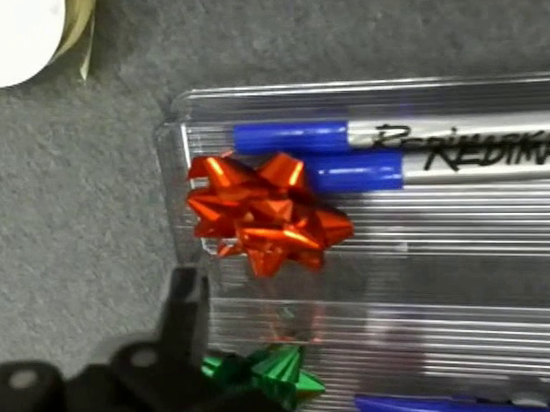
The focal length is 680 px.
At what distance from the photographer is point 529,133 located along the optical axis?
242 millimetres

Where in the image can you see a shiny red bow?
[271, 214]

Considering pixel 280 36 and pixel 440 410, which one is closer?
pixel 280 36

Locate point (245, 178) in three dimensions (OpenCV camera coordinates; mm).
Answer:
(-11, -11, 259)

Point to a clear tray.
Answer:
[507, 279]

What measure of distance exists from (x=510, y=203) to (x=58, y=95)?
0.640 feet

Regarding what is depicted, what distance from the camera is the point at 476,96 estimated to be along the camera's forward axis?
254 millimetres

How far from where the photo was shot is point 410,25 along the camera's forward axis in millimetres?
251

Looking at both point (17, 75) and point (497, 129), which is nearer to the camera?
point (497, 129)

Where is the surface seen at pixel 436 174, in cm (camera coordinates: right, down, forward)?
(6.0, -1.2, 25.4)

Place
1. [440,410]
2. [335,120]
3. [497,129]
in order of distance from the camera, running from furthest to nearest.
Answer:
[440,410] → [335,120] → [497,129]

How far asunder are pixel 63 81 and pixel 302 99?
0.105m

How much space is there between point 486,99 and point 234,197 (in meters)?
0.101

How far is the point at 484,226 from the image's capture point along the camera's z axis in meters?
0.272

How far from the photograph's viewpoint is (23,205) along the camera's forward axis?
330 millimetres

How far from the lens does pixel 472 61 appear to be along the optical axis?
0.252 metres

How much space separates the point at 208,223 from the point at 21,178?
0.111 m

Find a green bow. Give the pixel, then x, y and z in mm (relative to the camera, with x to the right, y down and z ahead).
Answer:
[277, 374], at (1, 69, 276)

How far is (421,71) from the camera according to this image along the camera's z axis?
0.257 m

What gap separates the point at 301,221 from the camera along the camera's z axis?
0.257 m
